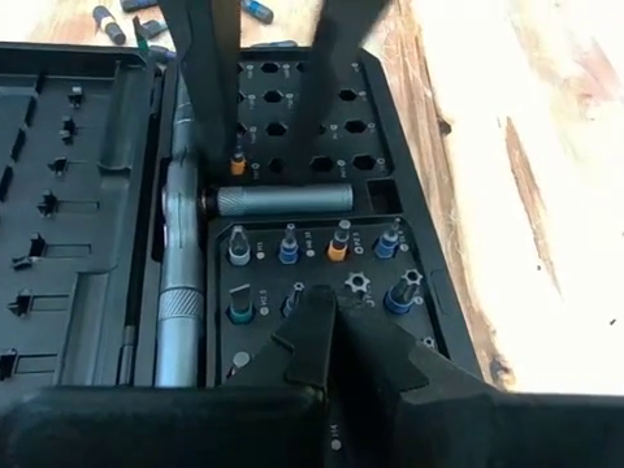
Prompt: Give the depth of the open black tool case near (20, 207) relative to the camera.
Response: Approximately 135 millimeters.

